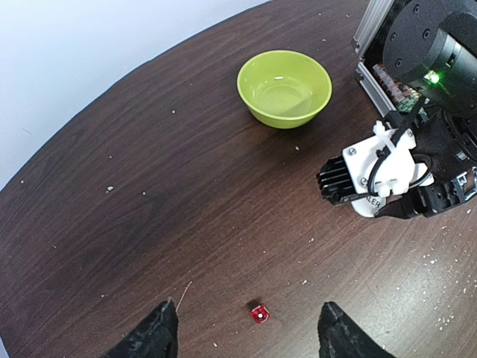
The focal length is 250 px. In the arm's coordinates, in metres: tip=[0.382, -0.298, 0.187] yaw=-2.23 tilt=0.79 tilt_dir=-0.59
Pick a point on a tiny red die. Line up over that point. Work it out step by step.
Tiny red die: pixel (258, 313)
Spot straight below the gripper: (258, 293)
Offset right in the picture ≈ 0.002 m
Offset up in the picture ≈ -0.022 m
Picture right, in the arm's axes = (cos(yaw), sin(yaw)) = (cos(-2.23), sin(-2.23)) = (-0.612, -0.790)
Picture up, in the arm's axes = (-sin(yaw), cos(yaw)) = (0.790, -0.612)
Move = offset right * picture right + offset up * picture up = 0.002 * (-0.612, -0.790) + (-0.022) * (0.790, -0.612) = (-0.019, 0.012) m
Goal = tip + move = (0.382, -0.298) + (-0.019, 0.012) = (0.363, -0.286) m
Distance to move = sqrt((-0.019)^2 + 0.012^2) = 0.022 m
Already lined up (within 0.02 m)? 0.022 >= 0.02, so no
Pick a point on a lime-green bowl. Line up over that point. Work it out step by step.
Lime-green bowl: pixel (284, 86)
Spot straight below the gripper: (258, 293)
Offset right in the picture ≈ 0.040 m
Offset up in the picture ≈ 0.261 m
Picture right, in the arm's axes = (cos(yaw), sin(yaw)) = (cos(-2.23), sin(-2.23)) = (-0.612, -0.790)
Picture up, in the arm's axes = (-sin(yaw), cos(yaw)) = (0.790, -0.612)
Move = offset right * picture right + offset up * picture up = 0.040 * (-0.612, -0.790) + 0.261 * (0.790, -0.612) = (0.182, -0.191) m
Goal = tip + move = (0.382, -0.298) + (0.182, -0.191) = (0.564, -0.489) m
Distance to move = sqrt(0.182^2 + (-0.191)^2) = 0.264 m
Already lined up (within 0.02 m)? 0.264 >= 0.02, so no
